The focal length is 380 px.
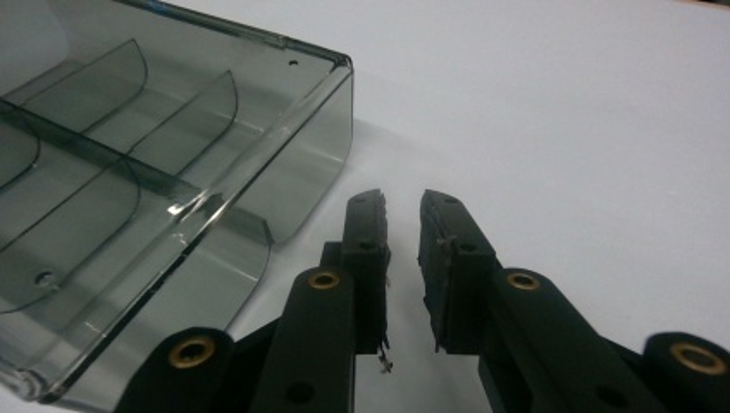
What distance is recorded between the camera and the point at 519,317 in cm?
5.8

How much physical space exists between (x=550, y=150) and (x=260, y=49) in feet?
0.449

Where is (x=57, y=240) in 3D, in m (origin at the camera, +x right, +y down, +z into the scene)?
(-0.099, 0.011, 0.120)

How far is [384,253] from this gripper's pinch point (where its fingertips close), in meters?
0.035

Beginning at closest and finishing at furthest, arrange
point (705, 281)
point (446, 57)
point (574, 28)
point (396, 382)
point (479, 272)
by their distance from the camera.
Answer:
point (479, 272), point (396, 382), point (705, 281), point (446, 57), point (574, 28)

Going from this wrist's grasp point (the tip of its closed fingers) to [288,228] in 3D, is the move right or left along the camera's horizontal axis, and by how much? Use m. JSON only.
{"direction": "left", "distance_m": 0.037}

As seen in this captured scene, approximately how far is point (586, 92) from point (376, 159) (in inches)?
5.08

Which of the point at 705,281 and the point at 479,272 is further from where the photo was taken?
the point at 705,281

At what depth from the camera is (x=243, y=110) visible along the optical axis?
0.176 metres

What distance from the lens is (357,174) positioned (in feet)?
0.539

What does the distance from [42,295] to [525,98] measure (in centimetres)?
22.7

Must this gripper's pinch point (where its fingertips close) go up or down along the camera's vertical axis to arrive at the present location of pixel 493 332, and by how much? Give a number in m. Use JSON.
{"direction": "down", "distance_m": 0.017}

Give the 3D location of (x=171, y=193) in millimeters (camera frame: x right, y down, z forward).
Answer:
(-70, -4, 136)

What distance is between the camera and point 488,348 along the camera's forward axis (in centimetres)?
7.2

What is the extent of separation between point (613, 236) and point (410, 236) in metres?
0.081

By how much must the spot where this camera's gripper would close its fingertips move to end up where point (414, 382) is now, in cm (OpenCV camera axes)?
(0.6, 4.7, 0.1)

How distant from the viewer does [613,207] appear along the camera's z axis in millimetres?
156

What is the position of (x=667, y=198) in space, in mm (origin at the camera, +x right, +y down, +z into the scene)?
(130, -3, 160)

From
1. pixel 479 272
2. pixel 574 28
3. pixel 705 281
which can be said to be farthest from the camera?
pixel 574 28

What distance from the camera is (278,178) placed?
0.113m

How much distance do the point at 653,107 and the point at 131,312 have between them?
0.247 metres

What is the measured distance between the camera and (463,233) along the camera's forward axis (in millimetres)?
79

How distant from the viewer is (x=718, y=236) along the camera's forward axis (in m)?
0.148

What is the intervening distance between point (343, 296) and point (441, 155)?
0.392 ft

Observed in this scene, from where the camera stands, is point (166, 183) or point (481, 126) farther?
point (481, 126)

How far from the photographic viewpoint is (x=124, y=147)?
0.558 ft

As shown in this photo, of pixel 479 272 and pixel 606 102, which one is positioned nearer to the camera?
pixel 479 272
